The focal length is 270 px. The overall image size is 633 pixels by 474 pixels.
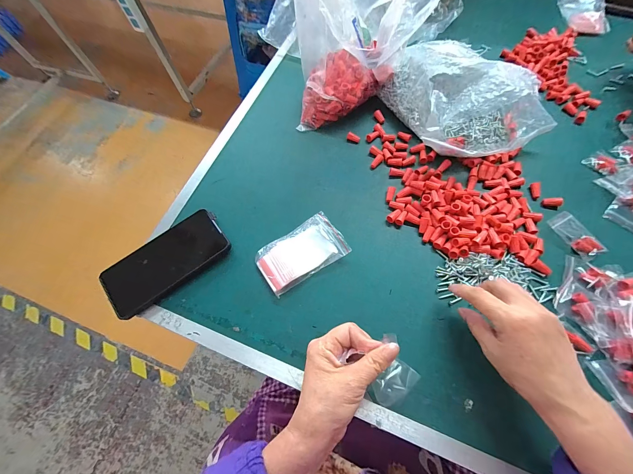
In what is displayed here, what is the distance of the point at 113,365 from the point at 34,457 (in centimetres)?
40.9

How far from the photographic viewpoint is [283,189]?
0.43 metres

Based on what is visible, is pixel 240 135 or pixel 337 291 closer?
pixel 337 291

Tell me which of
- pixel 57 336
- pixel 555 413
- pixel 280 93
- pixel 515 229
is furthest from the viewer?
pixel 57 336

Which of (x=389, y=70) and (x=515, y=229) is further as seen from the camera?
(x=389, y=70)

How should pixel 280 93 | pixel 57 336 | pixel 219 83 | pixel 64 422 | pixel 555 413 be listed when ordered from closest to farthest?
pixel 555 413
pixel 280 93
pixel 64 422
pixel 57 336
pixel 219 83

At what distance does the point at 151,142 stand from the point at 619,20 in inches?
75.03

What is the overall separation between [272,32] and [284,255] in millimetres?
482

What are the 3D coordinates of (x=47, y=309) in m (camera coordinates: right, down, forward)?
(-1.219, 0.328, 1.231)

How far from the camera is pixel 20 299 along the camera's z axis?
139.4 centimetres

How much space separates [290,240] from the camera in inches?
14.62

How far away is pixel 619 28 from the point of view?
0.53m

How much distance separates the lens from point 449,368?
31.5 cm

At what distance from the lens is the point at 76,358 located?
46.82 inches

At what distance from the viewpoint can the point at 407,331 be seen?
0.34m

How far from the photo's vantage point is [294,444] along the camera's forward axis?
0.772 feet

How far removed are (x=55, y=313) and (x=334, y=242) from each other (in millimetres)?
1540

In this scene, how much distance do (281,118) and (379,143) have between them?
6.97 inches

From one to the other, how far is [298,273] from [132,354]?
47.42 inches

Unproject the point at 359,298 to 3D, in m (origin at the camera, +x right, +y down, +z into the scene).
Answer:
(0.056, 0.080, 0.351)

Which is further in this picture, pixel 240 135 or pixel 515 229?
pixel 240 135

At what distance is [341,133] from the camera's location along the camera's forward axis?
46.8 centimetres

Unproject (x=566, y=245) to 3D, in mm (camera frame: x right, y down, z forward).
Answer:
(329, 11, 357)
